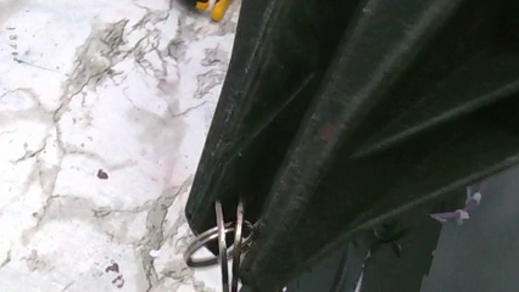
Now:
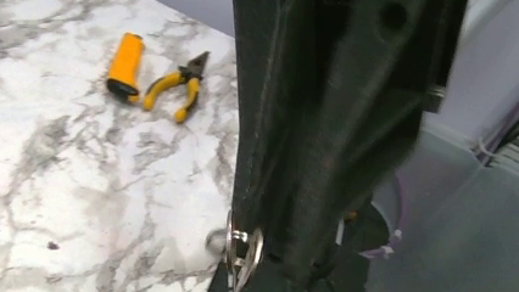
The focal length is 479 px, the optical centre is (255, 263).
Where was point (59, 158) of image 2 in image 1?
[114, 71]
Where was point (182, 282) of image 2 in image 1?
hidden
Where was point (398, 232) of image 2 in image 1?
[478, 196]
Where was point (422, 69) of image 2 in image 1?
moved
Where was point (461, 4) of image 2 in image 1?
moved
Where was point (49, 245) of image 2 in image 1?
[98, 173]
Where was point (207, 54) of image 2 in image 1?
out of view
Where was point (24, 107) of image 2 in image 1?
[79, 5]
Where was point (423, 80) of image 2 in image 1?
moved
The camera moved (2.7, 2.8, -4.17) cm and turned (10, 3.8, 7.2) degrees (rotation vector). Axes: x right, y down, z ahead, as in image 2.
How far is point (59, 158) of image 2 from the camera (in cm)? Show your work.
In image 1: (114, 71)
Lens distortion: small
Without the rotation = (114, 71) rotated by (-10, -3.8, -7.2) degrees = (69, 179)
Parallax in y = 179 - 158 = 21 px
Pixels from centre = 179 - 263 = -84 px
Depth = (focal length * move down - pixels from centre * move ahead) / parallax = (479 * 2.8 - (-84) * (-4.17)) / 21 = (1341.2 - 350.28) / 21 = 990.92 / 21 = 47.2 cm
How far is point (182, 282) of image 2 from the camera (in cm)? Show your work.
In image 1: hidden, so can't triangulate
Estimated depth ≈ 44.1 cm
